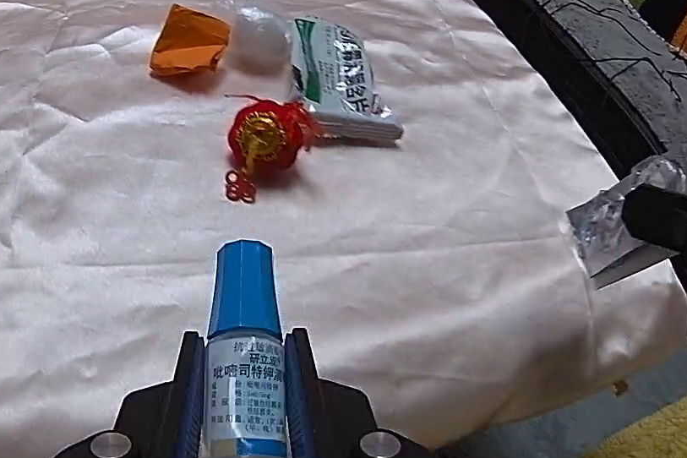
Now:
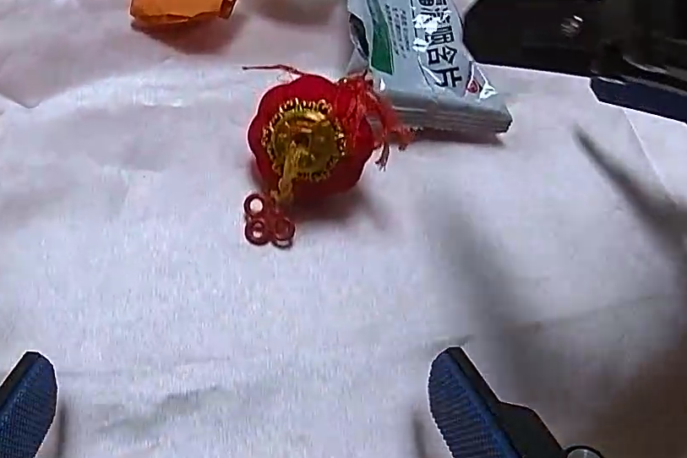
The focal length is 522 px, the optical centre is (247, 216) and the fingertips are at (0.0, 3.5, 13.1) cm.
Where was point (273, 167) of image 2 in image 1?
[242, 153]
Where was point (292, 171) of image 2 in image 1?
[253, 153]
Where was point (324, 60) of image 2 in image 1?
[276, 97]
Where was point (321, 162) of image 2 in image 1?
[271, 147]
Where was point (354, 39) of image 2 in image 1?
[295, 82]
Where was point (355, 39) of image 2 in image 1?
[295, 82]
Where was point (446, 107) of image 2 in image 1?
[355, 122]
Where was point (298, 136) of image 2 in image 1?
[256, 131]
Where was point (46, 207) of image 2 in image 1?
[100, 180]
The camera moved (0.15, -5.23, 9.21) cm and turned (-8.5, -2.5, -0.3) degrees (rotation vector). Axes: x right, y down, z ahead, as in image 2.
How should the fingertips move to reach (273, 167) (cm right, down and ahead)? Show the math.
In image 1: (242, 153)
Lens distortion: small
Without the rotation = (242, 153) rotated by (8.5, 2.5, 0.3) degrees = (266, 72)
Shift in y = 72 - 167 = -95 px
Pixels from centre = 72 - 216 = -144 px
Depth = (focal length * move down - pixels from centre * move ahead) / shift = (522 * (-5.23) - (-144) * 9.21) / (-95) = (-2730.06 - (-1326.24)) / (-95) = -1403.82 / (-95) = 14.8 cm
Right of the camera = (x - centre x) * depth / focal length = (273 - 247) * 14.8 / 522 = 0.7 cm
Down from the camera = (y - centre y) * depth / focal length = (167 - 216) * 14.8 / 522 = -1.4 cm
Offset = (right, down, depth) - fingertips = (0.7, -1.4, 14.8) - (0.0, 3.5, 13.1) = (0.7, -4.9, 1.7) cm
Between the fingers? no
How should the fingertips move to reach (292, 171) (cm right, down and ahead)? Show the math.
In image 1: (253, 153)
Lens distortion: small
Without the rotation = (253, 153) rotated by (8.5, 2.5, 0.3) degrees = (277, 72)
Shift in y = 72 - 171 = -99 px
Pixels from centre = 72 - 216 = -144 px
Depth = (focal length * move down - pixels from centre * move ahead) / shift = (522 * (-5.23) - (-144) * 9.21) / (-99) = (-2730.06 - (-1326.24)) / (-99) = -1403.82 / (-99) = 14.2 cm
Right of the camera = (x - centre x) * depth / focal length = (292 - 247) * 14.2 / 522 = 1.2 cm
Down from the camera = (y - centre y) * depth / focal length = (171 - 216) * 14.2 / 522 = -1.2 cm
Offset = (right, down, depth) - fingertips = (1.2, -1.2, 14.2) - (0.0, 3.5, 13.1) = (1.2, -4.7, 1.1) cm
Between the fingers? no
